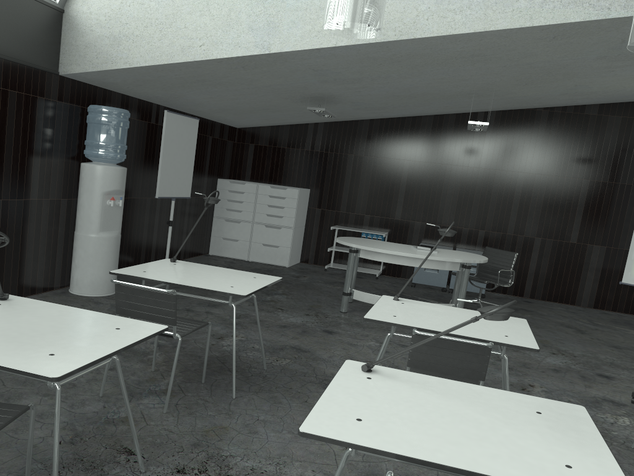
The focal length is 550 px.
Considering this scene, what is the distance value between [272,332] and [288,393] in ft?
4.20

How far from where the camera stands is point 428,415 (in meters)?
1.78

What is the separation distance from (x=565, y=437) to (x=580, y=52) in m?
3.93

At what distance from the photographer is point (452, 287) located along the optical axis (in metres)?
7.55

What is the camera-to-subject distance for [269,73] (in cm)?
507

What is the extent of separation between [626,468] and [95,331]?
2.86 meters

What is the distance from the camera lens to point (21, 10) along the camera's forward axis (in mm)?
4390

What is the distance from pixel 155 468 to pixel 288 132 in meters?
6.63

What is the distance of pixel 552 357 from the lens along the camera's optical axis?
5.00 meters

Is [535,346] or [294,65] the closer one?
[535,346]

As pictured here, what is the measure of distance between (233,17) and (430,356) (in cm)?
319

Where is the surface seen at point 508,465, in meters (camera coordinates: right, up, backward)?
(0.53, -0.63, -1.52)

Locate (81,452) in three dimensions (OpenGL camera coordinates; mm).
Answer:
(-1089, -989, -2538)

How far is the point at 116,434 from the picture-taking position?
273 cm

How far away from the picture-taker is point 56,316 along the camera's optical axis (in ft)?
7.67

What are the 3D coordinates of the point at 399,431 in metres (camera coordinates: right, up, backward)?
(0.25, -0.58, -1.65)

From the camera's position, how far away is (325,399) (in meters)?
1.81

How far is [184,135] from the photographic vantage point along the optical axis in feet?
20.8

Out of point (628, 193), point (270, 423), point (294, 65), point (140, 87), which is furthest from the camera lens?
point (628, 193)

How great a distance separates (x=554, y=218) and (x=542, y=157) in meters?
0.87

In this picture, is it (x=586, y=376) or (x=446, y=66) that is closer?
(x=586, y=376)

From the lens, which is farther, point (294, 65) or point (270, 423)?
point (294, 65)

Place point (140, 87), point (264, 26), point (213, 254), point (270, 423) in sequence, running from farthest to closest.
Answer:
point (213, 254) > point (140, 87) > point (264, 26) > point (270, 423)
